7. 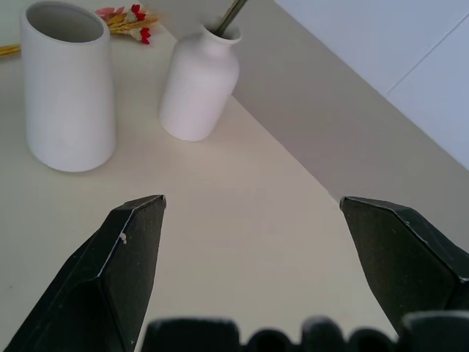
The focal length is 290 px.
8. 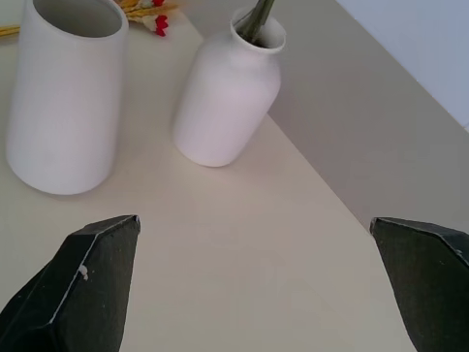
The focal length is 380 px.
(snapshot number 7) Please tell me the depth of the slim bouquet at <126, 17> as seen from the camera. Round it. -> The camera is 45 cm from the slim bouquet at <126, 17>.
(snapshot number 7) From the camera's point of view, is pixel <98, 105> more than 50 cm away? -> no
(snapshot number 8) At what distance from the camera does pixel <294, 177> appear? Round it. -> Approximately 46 cm.
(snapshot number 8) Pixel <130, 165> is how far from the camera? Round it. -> About 36 cm from the camera.
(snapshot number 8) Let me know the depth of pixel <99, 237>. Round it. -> Around 8 cm.
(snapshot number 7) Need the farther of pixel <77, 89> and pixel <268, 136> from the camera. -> My answer is pixel <268, 136>.
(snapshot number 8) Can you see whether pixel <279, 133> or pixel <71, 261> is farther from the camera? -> Pixel <279, 133>, by depth.
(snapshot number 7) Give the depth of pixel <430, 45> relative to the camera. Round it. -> The depth is 59 cm.
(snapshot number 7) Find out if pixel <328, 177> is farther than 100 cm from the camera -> no
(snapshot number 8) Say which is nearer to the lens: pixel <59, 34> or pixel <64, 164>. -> It looks like pixel <59, 34> is nearer.
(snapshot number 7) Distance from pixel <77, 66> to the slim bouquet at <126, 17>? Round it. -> Approximately 30 cm.
